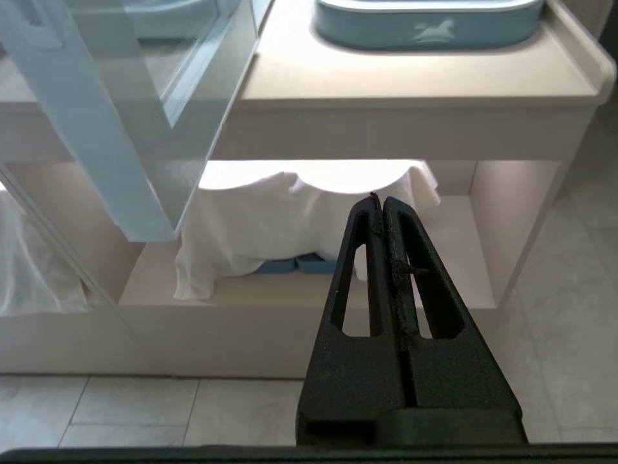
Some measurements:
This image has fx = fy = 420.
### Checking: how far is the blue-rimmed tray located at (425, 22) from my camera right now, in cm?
54.9 centimetres

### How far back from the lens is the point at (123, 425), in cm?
117.0 centimetres

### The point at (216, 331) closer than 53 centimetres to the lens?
No

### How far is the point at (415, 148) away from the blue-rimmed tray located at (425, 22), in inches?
6.6 inches

